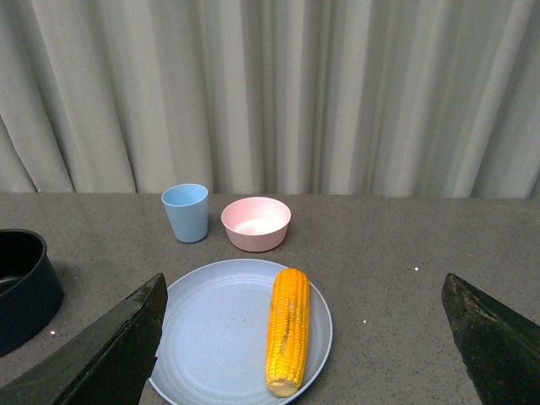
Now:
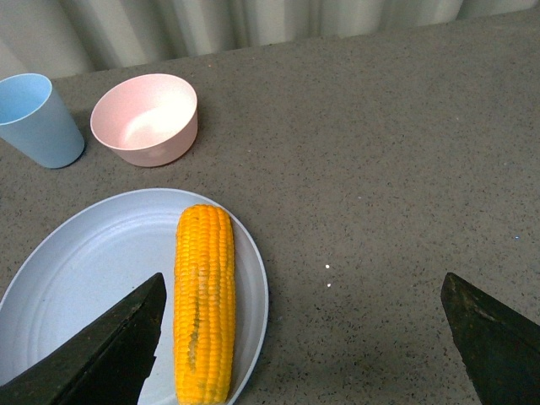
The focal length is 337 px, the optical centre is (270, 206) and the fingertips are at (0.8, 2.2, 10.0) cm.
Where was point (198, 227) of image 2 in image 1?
[291, 279]
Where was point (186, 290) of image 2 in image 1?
[281, 311]
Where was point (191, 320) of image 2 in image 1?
[284, 328]
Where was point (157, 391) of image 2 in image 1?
[247, 381]
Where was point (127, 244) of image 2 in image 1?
[232, 292]
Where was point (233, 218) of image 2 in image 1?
[310, 283]
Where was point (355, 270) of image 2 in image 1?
[393, 336]
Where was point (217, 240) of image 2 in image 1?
[302, 288]
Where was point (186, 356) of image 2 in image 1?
[279, 348]
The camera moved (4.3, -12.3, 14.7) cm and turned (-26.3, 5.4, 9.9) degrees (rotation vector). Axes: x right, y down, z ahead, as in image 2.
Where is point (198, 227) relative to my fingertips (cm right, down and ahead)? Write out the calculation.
In image 1: (291, 279)
Lens distortion: small
Without the rotation = (291, 279) rotated by (26.3, -5.4, -9.9) degrees = (258, 120)
Shift in y = 120 − 227 = -107 px
Pixels from centre = 120 − 206 = -86 px
Depth = (focal length × move down − pixels from centre × move ahead) / shift = (337 × (-12.3) − (-86) × 14.7) / (-107) = (-4145.1 − (-1264.2)) / (-107) = -2880.9 / (-107) = 26.9 cm
Right of the camera = (x − centre x) × depth / focal length = (198 − 270) × 26.9 / 337 = -5.7 cm
Down from the camera = (y − centre y) × depth / focal length = (227 − 206) × 26.9 / 337 = 1.7 cm
From the fingertips = (right, down, depth) − fingertips = (-5.7, 1.7, 26.9) − (0.8, 2.2, 10.0) = (-6.5, -0.5, 16.9) cm
Between the fingers? no
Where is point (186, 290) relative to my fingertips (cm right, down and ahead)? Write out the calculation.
In image 1: (281, 311)
Lens distortion: small
Without the rotation = (281, 311) rotated by (26.3, -5.4, -9.9) degrees = (253, 153)
Shift in y = 153 − 290 = -137 px
Pixels from centre = 153 − 206 = -53 px
Depth = (focal length × move down − pixels from centre × move ahead) / shift = (337 × (-12.3) − (-53) × 14.7) / (-137) = (-4145.1 − (-779.1)) / (-137) = -3366 / (-137) = 24.6 cm
Right of the camera = (x − centre x) × depth / focal length = (186 − 270) × 24.6 / 337 = -6.1 cm
Down from the camera = (y − centre y) × depth / focal length = (290 − 206) × 24.6 / 337 = 6.1 cm
From the fingertips = (right, down, depth) − fingertips = (-6.1, 6.1, 24.6) − (0.8, 2.2, 10.0) = (-6.9, 3.9, 14.6) cm
Between the fingers? no
